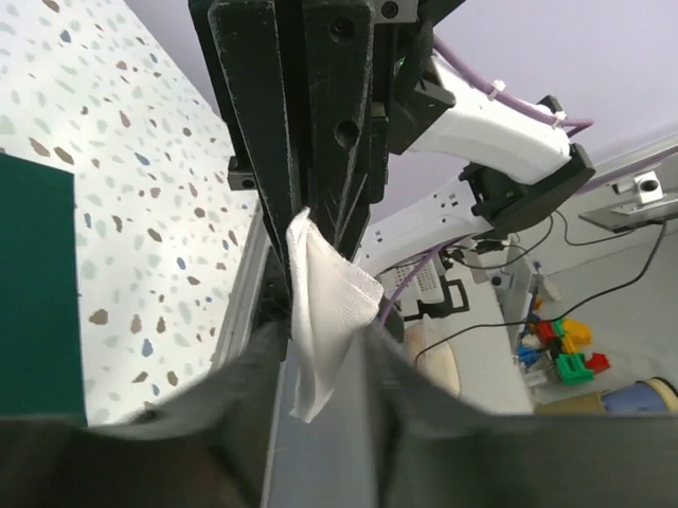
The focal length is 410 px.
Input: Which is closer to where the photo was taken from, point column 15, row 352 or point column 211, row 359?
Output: point column 15, row 352
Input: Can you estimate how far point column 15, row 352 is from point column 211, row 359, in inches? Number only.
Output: 8.2
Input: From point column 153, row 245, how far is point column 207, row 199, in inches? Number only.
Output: 5.7
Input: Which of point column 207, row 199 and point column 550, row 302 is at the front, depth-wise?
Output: point column 207, row 199
